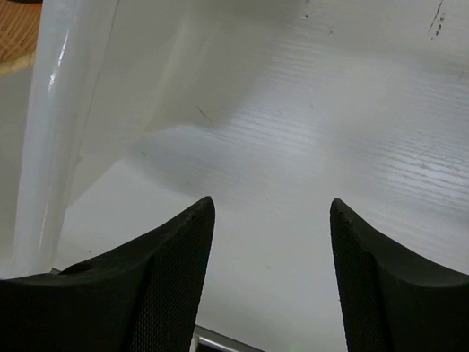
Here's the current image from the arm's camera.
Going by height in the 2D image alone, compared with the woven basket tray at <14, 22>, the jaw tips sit lower.
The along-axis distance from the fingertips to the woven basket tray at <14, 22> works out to 13.2cm.
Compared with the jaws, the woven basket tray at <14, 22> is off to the left.
